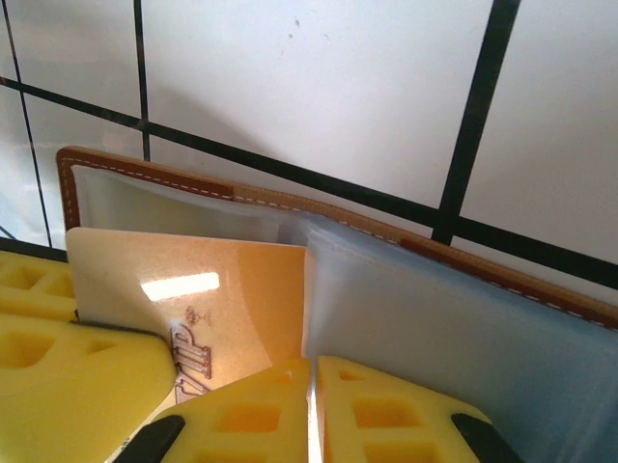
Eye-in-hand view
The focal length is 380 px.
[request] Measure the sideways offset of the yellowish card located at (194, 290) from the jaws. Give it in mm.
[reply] left 30
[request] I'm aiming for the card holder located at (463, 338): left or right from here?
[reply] right
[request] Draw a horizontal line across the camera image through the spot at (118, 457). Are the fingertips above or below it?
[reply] above
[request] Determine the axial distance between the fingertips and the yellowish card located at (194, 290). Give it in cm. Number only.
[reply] 0.8
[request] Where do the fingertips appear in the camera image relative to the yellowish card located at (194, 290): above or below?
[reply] below
